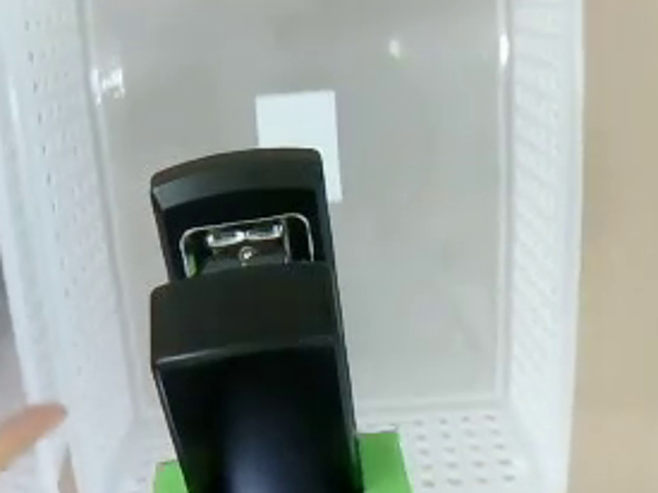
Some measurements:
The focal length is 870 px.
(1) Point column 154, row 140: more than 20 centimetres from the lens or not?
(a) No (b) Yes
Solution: b
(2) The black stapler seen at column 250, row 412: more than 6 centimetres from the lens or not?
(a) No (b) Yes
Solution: b
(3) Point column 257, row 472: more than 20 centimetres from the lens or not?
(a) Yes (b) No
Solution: b
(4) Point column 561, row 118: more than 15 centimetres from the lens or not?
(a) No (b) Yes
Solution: b
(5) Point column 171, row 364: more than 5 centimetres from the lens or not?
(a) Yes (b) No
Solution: a
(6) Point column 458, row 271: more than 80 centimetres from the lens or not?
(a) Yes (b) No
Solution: b
